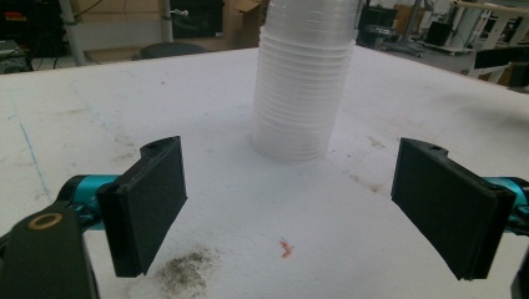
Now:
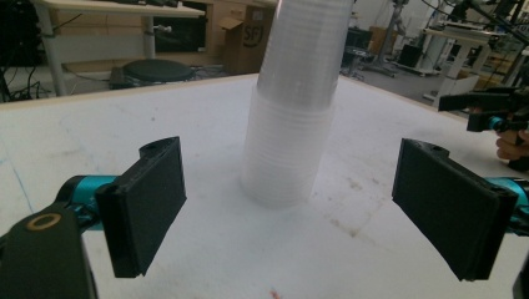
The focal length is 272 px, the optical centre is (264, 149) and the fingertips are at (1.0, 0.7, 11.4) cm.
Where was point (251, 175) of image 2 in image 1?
[262, 132]
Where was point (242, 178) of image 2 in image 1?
[253, 135]
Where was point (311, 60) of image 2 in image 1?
out of view
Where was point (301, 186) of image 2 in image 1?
[316, 143]
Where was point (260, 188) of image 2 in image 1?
[271, 145]
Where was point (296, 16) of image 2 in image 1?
out of view
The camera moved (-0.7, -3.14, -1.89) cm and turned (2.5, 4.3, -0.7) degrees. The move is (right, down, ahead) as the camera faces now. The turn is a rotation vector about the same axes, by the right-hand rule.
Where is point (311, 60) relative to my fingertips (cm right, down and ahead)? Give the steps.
Same point in image 1: out of view, so can't triangulate
Depth by eye ≈ 18.4 cm
Right of the camera = (x - centre x) × depth / focal length = (311 - 264) × 18.4 / 272 = 3.2 cm
Down from the camera = (y - centre y) × depth / focal length = (60 - 149) × 18.4 / 272 = -6.0 cm
Offset = (right, down, depth) - fingertips = (3.2, -6.0, 18.4) - (1.0, 0.7, 11.4) = (2.2, -6.7, 7.0) cm
Between the fingers? no
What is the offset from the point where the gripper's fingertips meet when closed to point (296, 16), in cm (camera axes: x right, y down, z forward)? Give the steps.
Same point in image 1: out of view, so can't triangulate
Depth by eye ≈ 17.5 cm
Right of the camera = (x - centre x) × depth / focal length = (296 - 264) × 17.5 / 272 = 2.1 cm
Down from the camera = (y - centre y) × depth / focal length = (16 - 149) × 17.5 / 272 = -8.6 cm
Offset = (right, down, depth) - fingertips = (2.1, -8.6, 17.5) - (1.0, 0.7, 11.4) = (1.1, -9.3, 6.1) cm
Between the fingers? no
